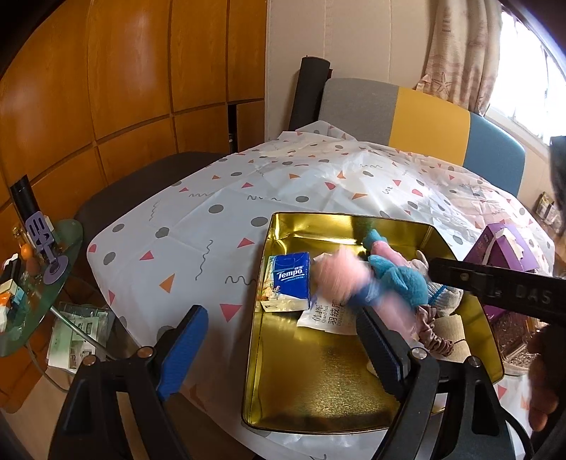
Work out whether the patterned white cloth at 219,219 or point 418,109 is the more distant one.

Point 418,109.

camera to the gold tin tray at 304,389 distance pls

17.6 centimeters.

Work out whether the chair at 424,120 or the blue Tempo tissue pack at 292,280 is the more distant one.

The chair.

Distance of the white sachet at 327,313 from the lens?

22.1 centimeters.

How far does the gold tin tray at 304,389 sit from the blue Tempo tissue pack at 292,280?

12.2 centimeters.

